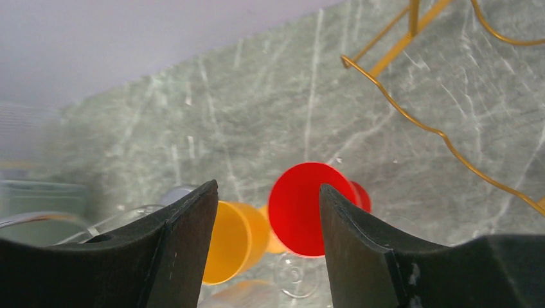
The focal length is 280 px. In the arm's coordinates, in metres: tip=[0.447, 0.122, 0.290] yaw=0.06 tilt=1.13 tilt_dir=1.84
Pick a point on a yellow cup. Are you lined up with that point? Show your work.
Yellow cup: pixel (241, 231)
Spot straight below the gripper: (352, 203)
Offset right in the picture ≈ -0.090 m
Offset up in the picture ≈ -0.032 m
Picture right, in the arm's axes = (cos(yaw), sin(yaw)) = (cos(0.06), sin(0.06)) = (0.998, 0.060)
Picture up, in the arm's axes = (-sin(yaw), cos(yaw)) = (-0.060, 0.998)
Move = offset right × picture right + offset up × picture up = -0.090 × (0.998, 0.060) + (-0.032) × (-0.060, 0.998) = (-0.088, -0.037) m
Target = tip + move = (0.447, 0.122) + (-0.088, -0.037) = (0.359, 0.085) m
Distance to move = √((-0.088)² + (-0.037)²) = 0.095 m
Lined up (within 0.02 m)? 0.095 ≥ 0.02, so no
